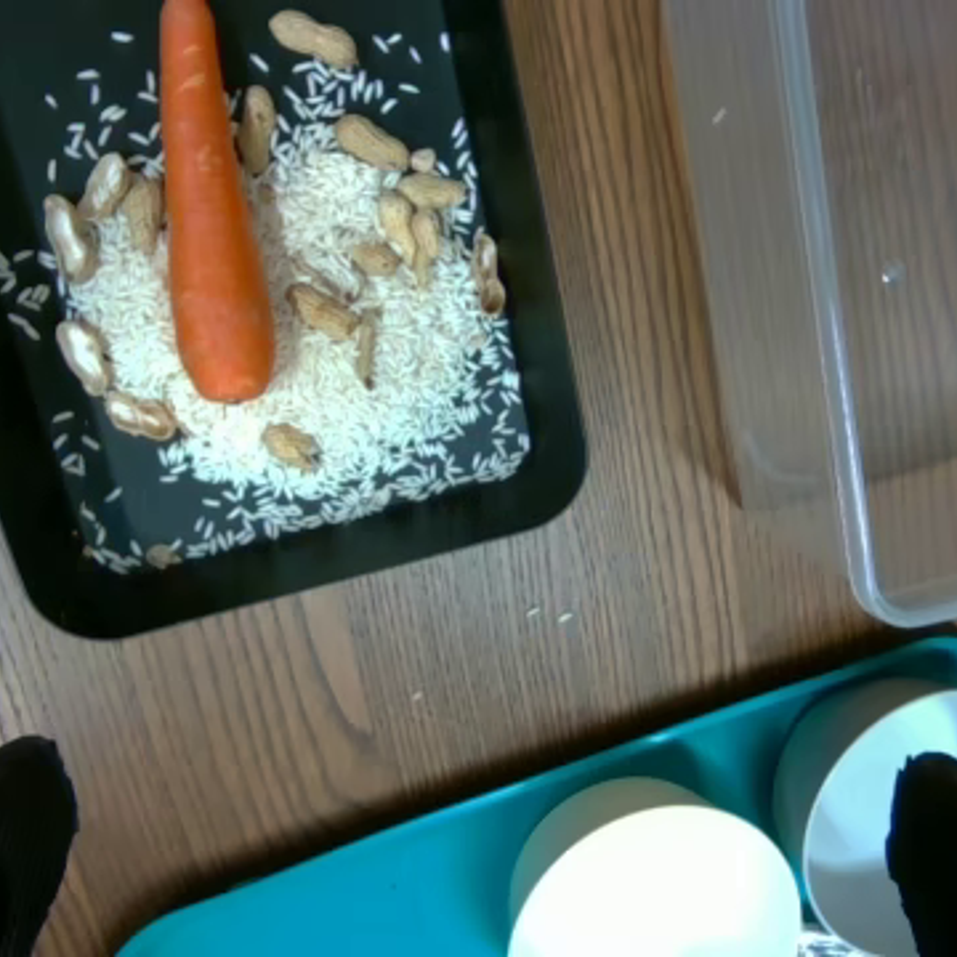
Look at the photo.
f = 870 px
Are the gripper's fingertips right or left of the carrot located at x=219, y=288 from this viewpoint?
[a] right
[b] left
[a]

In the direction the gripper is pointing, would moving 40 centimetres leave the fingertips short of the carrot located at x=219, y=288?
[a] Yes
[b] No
[b]

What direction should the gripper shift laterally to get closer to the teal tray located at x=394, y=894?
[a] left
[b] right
[a]

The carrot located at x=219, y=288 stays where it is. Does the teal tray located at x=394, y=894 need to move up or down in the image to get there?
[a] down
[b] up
[b]

